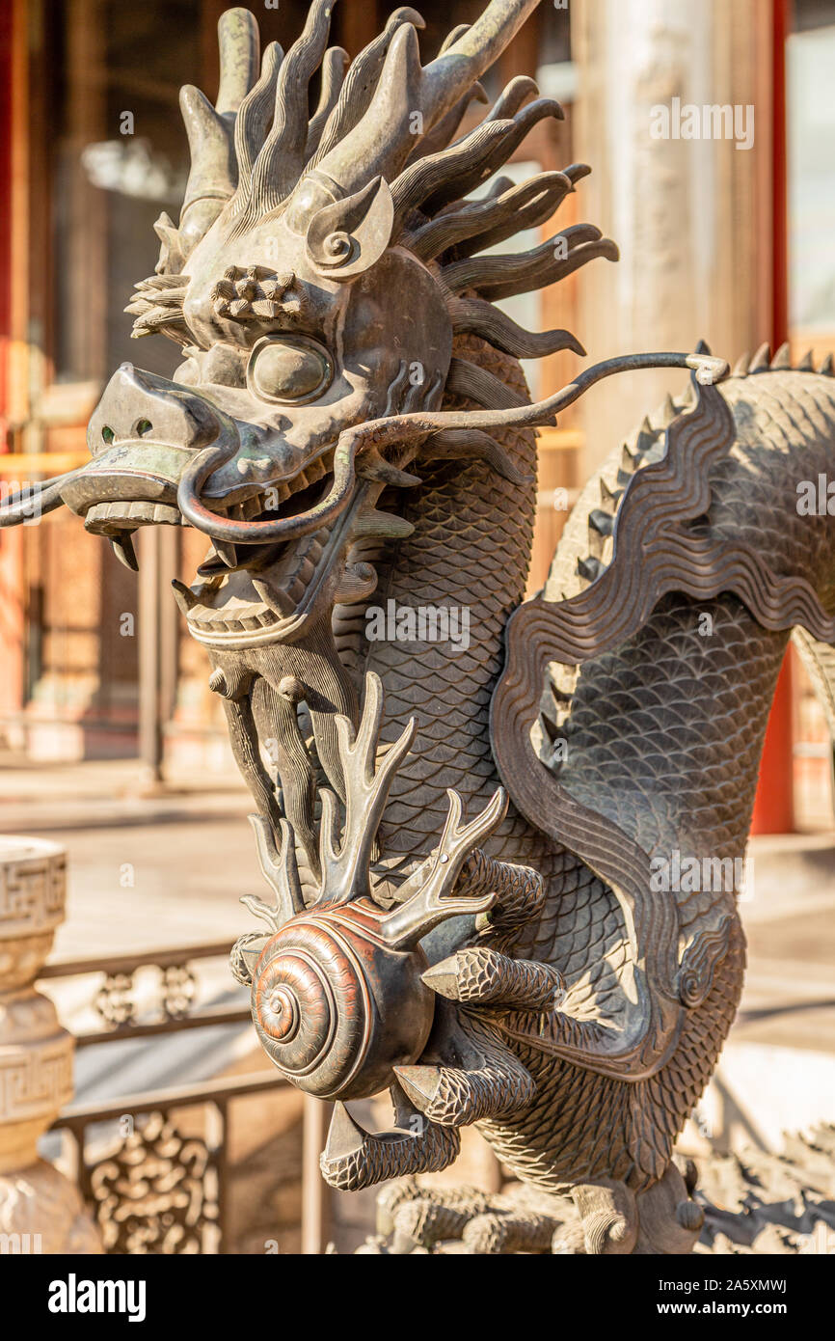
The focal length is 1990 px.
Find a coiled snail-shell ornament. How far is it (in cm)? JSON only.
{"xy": [340, 1002], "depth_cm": 154.1}
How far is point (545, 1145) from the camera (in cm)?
180.2
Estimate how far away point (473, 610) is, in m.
1.791
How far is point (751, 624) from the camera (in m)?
2.014
